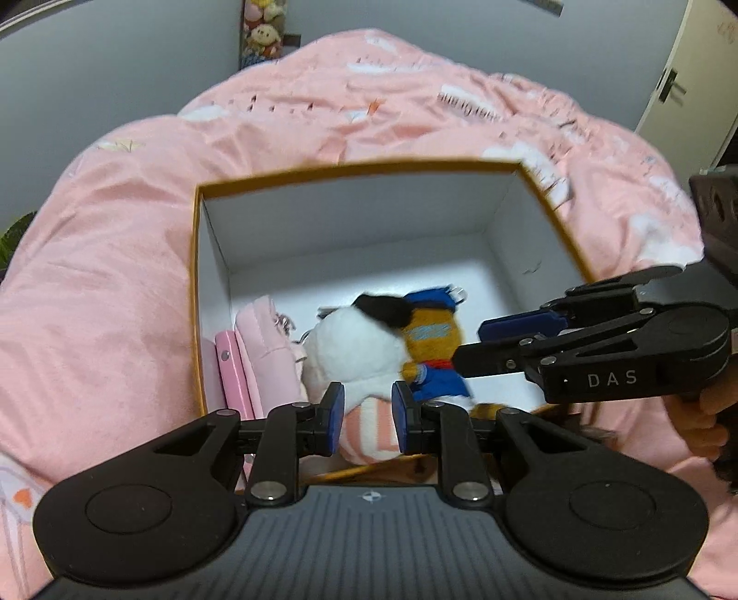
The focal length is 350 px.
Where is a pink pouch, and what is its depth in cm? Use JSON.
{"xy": [272, 357], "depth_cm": 20.9}
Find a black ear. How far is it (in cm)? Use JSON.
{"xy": [393, 311], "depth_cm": 23.4}
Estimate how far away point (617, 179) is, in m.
0.54
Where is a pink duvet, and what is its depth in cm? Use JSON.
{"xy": [96, 363], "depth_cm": 14.9}
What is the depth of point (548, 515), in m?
0.05
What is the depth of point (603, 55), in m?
1.25
